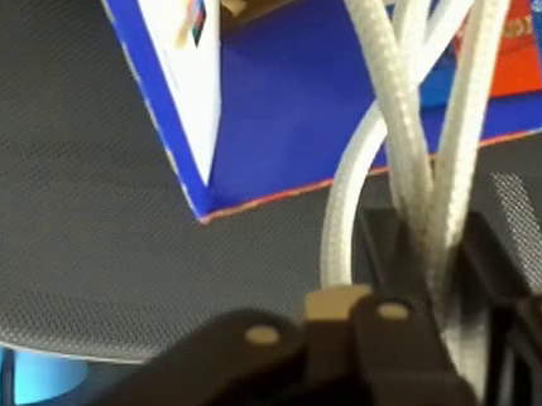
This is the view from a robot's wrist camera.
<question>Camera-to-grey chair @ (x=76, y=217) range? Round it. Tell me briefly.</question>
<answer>Roughly 20in.</answer>
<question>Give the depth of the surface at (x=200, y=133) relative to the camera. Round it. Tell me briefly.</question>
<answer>12in, roughly.</answer>
